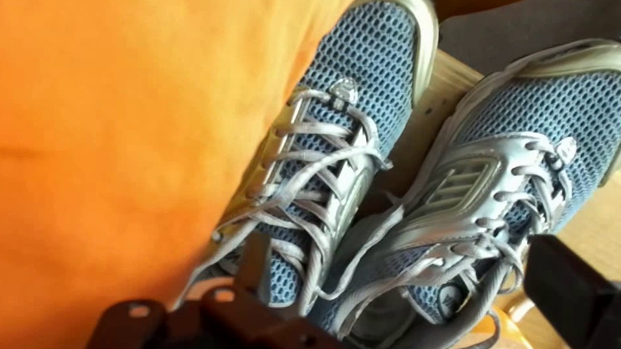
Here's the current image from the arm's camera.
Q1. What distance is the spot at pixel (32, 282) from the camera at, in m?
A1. 0.117 m

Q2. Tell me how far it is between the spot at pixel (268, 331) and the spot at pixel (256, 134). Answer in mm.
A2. 75 mm

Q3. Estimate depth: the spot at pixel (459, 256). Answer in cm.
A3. 23.2 cm

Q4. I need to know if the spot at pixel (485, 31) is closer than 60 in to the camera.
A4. yep

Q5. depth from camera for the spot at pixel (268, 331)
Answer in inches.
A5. 3.6 in

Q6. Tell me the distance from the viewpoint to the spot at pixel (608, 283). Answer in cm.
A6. 12.7 cm

